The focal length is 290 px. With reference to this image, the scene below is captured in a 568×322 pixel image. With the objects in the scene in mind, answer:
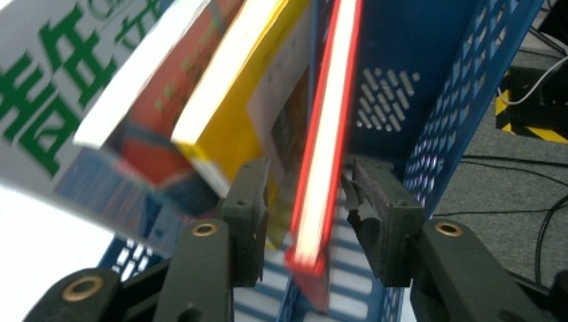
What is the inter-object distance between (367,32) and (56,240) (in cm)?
43.0

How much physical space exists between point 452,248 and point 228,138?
122 millimetres

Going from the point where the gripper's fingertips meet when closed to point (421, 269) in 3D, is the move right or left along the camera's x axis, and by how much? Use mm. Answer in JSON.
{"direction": "right", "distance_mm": 24}

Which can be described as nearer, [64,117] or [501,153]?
[64,117]

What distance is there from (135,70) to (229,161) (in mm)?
66

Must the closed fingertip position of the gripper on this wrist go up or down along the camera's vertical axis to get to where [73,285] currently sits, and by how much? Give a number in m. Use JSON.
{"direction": "down", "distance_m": 0.017}

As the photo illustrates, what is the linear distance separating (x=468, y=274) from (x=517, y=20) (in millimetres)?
116

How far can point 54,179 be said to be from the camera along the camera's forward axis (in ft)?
0.56

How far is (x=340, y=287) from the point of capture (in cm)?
29.8

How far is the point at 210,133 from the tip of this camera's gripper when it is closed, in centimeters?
5.7

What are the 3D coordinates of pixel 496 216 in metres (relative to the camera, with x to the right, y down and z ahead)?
(0.681, 0.177, 0.925)

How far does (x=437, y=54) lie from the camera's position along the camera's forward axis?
8.90 inches

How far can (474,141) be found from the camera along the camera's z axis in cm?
105.4

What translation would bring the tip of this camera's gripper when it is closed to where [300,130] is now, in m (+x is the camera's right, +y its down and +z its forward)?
(0.007, -0.035, 0.161)

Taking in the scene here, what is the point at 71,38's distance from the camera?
0.17m

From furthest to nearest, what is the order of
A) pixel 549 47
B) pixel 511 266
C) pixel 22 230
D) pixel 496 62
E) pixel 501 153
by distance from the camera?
pixel 549 47, pixel 501 153, pixel 511 266, pixel 22 230, pixel 496 62

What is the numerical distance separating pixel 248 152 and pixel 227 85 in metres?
0.05

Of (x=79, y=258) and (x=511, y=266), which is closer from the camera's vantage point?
(x=79, y=258)

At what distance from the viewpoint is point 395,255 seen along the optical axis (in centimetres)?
7.5

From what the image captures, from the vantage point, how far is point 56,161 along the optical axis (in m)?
0.17

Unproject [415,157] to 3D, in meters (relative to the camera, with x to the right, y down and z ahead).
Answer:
(0.129, -0.003, 0.282)

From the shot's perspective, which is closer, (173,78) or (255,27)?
(173,78)

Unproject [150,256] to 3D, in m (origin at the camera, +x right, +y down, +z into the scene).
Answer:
(-0.145, 0.105, 0.317)

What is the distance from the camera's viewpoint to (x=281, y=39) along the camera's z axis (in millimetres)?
186

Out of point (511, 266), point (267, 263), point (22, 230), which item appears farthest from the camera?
point (511, 266)

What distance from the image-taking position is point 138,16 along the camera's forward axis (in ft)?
0.66

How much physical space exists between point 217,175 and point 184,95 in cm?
4.6
